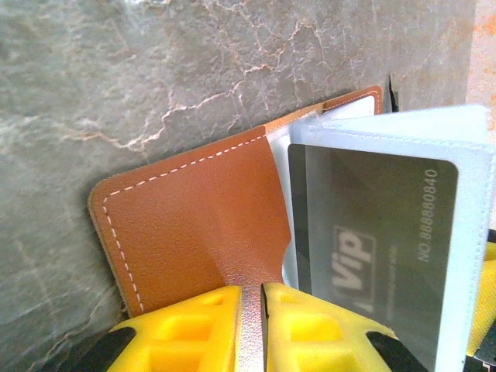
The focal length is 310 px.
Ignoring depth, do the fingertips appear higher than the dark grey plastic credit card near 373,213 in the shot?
no

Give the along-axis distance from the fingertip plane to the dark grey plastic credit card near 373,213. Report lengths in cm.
1.0

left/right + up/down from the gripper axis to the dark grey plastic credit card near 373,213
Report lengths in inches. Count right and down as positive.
[1.5, -1.0]

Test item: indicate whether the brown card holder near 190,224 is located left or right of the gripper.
left

